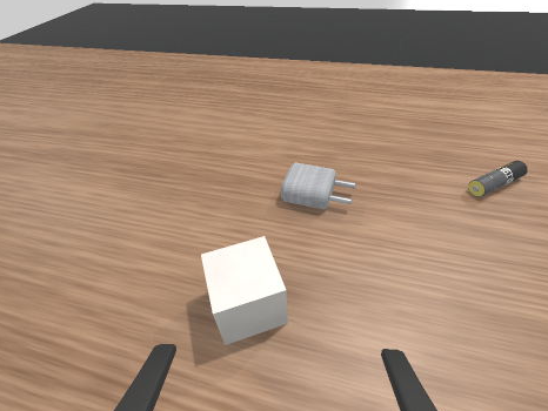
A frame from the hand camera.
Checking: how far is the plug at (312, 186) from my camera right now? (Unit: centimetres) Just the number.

24.3

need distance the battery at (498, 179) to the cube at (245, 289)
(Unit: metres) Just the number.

0.217

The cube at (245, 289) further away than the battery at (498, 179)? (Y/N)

N

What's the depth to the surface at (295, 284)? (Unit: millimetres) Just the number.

207

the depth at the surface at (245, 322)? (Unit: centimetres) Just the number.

17.1

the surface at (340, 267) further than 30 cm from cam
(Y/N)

N

